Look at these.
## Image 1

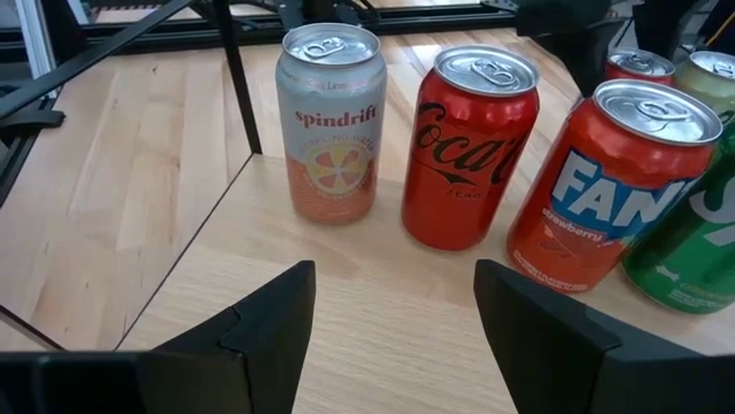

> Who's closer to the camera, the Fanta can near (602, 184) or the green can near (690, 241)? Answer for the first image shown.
The Fanta can
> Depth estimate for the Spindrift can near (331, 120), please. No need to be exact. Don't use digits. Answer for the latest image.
Eight inches
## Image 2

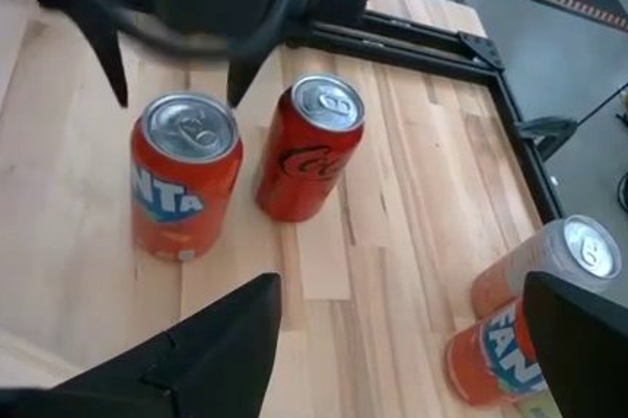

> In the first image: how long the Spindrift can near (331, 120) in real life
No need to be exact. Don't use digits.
Five inches
